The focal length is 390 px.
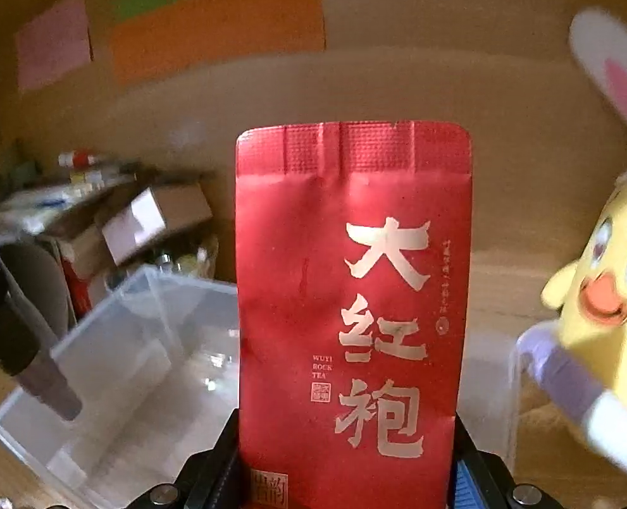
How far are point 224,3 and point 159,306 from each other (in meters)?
0.24

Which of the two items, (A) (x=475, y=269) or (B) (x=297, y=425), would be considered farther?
(A) (x=475, y=269)

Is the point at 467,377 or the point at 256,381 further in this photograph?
the point at 467,377

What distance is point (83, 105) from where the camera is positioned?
1.123ft

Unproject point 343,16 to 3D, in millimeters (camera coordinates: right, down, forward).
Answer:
(18, -170, 239)

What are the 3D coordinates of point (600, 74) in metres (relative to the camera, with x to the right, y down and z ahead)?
(0.174, -0.125, 0.179)

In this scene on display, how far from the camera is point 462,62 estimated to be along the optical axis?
22.9cm

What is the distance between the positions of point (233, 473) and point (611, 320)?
0.18m

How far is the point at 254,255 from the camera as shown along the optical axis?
8.7 cm

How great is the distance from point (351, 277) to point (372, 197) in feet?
0.06

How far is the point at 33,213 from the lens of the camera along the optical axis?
0.27m

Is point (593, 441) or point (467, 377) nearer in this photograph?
point (593, 441)

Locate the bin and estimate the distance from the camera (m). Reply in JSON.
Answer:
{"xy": [140, 347], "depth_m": 0.266}

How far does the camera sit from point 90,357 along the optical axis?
8.77 inches

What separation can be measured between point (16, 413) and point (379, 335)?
0.22 meters

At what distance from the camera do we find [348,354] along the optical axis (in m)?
0.08

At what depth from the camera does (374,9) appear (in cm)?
23.0

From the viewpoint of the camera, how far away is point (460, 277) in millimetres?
78
